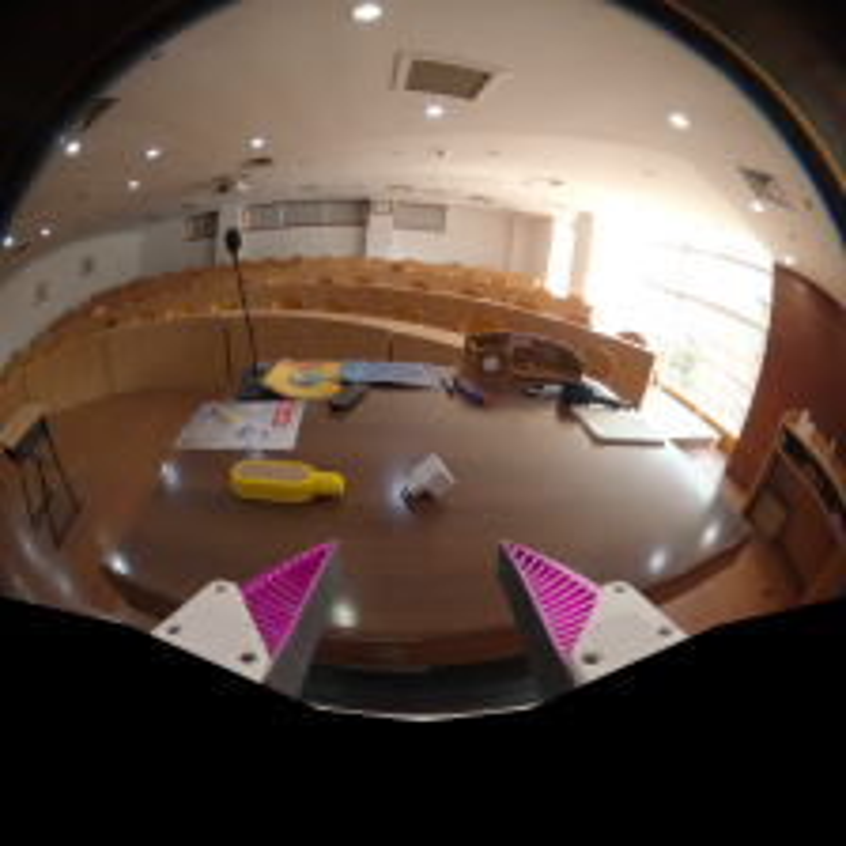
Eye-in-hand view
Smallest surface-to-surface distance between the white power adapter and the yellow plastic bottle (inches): 3.8 inches
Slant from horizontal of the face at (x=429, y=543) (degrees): 0°
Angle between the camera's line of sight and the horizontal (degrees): 28°
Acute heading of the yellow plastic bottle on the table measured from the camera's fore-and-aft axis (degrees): 77°
